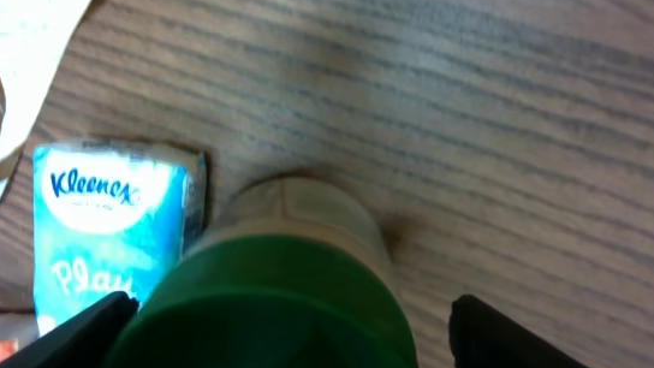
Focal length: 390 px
At what distance from the camera does the point at (636,52) appear in inches? Round it. -> Around 5 in.
Is it the case that the point at (124,93) lies farther from the camera than the point at (231,279)? -> Yep.
I'd like the distance from the camera to the point at (289,165). Measure in inches. Round it. -> 6 in or so.
What's the distance to the point at (537,76) from the camera position in inches? Round it. -> Its depth is about 5 in.
camera distance: the point at (51,262) less than the point at (589,259)? -> Yep.
how far is the point at (289,165) from the point at (124,93) in real life
Measure in inches. Round it. -> The distance is about 3 in.
